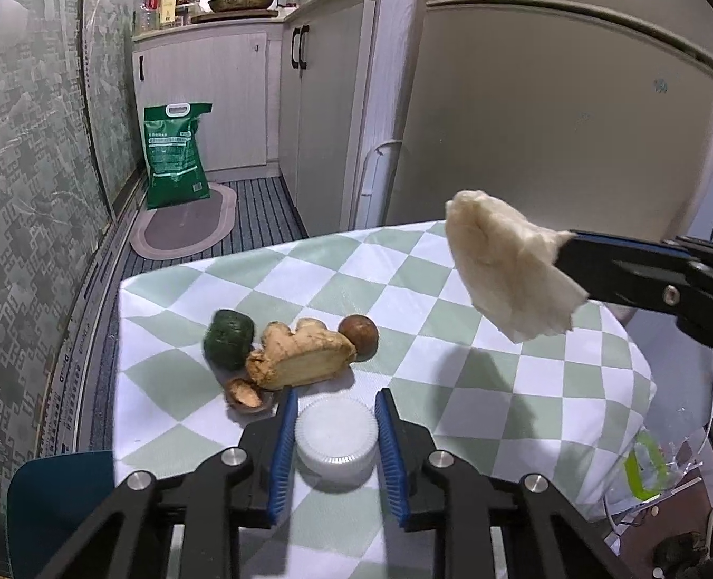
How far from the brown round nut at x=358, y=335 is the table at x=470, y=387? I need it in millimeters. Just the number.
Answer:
60
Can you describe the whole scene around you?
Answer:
You are working over a table with a checkered cover, with a few food-like items sitting on it and a second gripper holding a crumpled, off-white piece of cloth or tissue. Behind the table, a narrow passage with a dark ridged floor and a small mat leads to pale cabinets. A green bag stands against the cabinets, and a patterned panel runs along the left side.
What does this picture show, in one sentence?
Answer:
It shows two robot grippers over a checkered table, one around a white-lidded object and the other holding crumpled off-white material, with a kitchen-like area behind.
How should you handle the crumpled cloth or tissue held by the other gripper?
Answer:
Grip it gently so it doesn't tear.
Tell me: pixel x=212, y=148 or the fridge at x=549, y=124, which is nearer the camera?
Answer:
fridge at x=549, y=124
